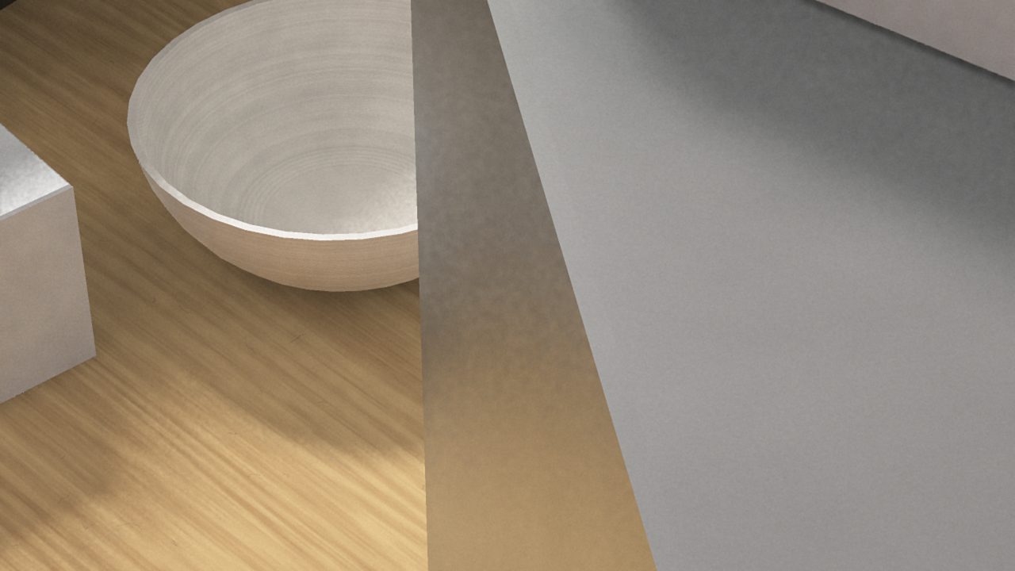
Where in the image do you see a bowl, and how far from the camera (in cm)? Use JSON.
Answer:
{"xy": [289, 139], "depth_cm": 96.1}

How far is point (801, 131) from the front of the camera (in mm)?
442

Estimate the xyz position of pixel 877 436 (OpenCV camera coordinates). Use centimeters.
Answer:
(5.4, 2.2, 38.4)

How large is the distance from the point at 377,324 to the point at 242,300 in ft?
0.161

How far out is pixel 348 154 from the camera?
0.962m

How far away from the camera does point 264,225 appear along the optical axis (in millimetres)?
932

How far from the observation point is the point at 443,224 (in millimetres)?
586

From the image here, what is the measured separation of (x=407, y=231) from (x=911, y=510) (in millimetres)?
489

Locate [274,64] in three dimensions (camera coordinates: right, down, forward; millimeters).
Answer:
(-86, -81, 962)

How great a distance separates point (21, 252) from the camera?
0.837 meters

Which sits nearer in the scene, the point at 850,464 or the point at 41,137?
the point at 850,464

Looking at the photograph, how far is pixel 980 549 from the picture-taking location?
367mm

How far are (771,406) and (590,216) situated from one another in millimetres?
52

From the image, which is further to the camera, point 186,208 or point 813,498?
point 186,208

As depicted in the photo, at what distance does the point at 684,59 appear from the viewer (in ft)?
1.501

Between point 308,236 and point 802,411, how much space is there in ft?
1.557

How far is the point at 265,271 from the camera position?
874 millimetres

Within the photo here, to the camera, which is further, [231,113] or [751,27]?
[231,113]
